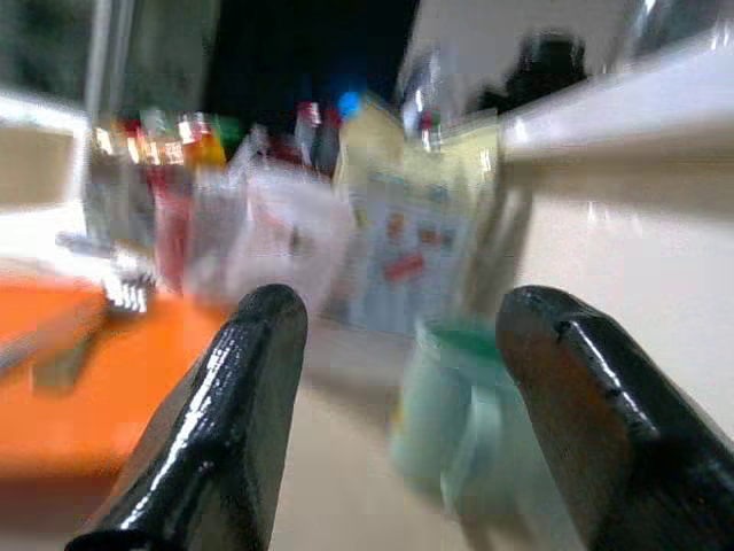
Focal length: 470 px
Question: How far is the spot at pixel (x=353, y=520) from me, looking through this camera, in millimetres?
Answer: Relative to the camera, the spot at pixel (x=353, y=520) sits at a depth of 214 mm.

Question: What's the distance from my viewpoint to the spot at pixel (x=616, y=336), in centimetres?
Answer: The spot at pixel (x=616, y=336) appears at a camera distance of 7.0 cm.

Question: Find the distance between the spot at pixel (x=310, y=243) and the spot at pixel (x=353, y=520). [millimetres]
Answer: The distance from the spot at pixel (x=310, y=243) to the spot at pixel (x=353, y=520) is 207 mm.

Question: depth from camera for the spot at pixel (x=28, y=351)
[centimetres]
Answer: The depth of the spot at pixel (x=28, y=351) is 26.8 cm.

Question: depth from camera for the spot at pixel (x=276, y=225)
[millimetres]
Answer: From where the picture was taken, the spot at pixel (x=276, y=225) is about 358 mm away.

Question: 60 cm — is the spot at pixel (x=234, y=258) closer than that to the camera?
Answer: Yes.

